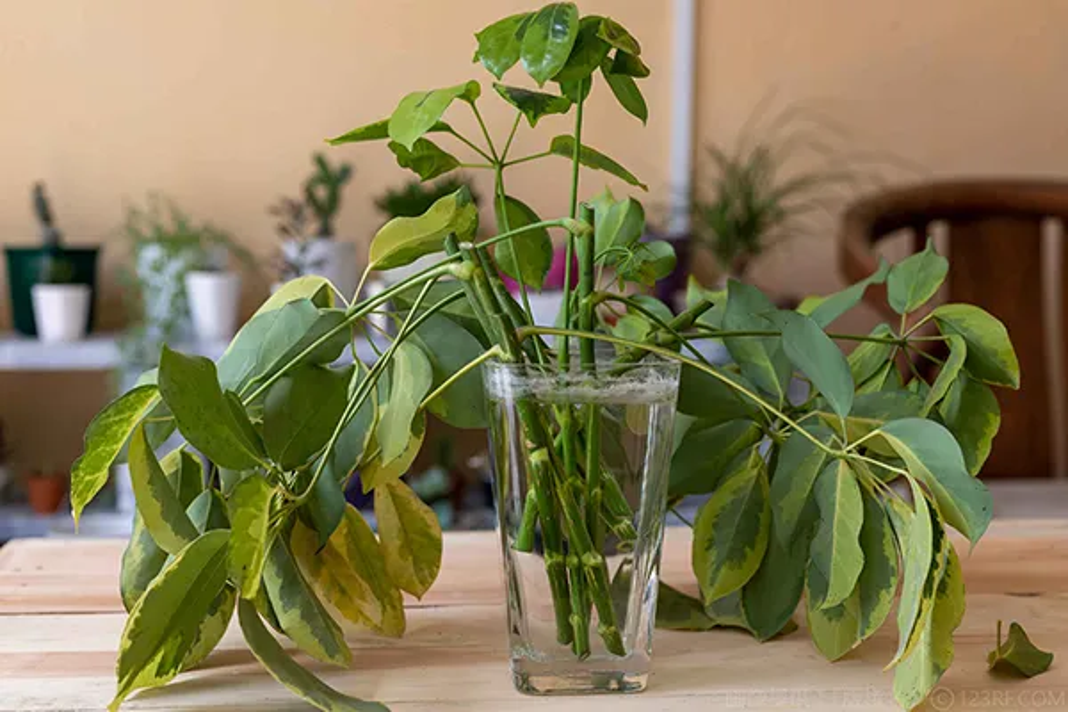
**Question:** The length of the drooping leaf @ x=732, y=529 is what (centimetres)? Use a full sentence.
**Answer:** The object referred to as the drooping leaf @ x=732, y=529 is roughly 7.8 centimetres long.

**Question:** Checking: how far is the clear drinking glass @ x=579, y=518 from my camera right now (centimetres)? Use a full sentence.
**Answer:** The z-distance from the camera to the clear drinking glass @ x=579, y=518 is 88.1 centimetres.

**Question:** How long is the clear drinking glass @ x=579, y=518, measured along its longest visible side (centimetres)? Use a full sentence.
**Answer:** The estimate for the length of the clear drinking glass @ x=579, y=518 is 15.0 centimetres.

**Question:** Work out which of the white flower pot @ x=326, y=260 and the drooping leaf @ x=732, y=529 is closer to the camera. Use a full sentence.
**Answer:** Of the white flower pot @ x=326, y=260 and the drooping leaf @ x=732, y=529, the camera is closer to the drooping leaf.

**Question:** What's the range from the camera to the green leaf @ x=933, y=639 (centimetres)? Use a full sentence.
**Answer:** From the viewpoint of this photo, the green leaf @ x=933, y=639 is 85.2 centimetres away.

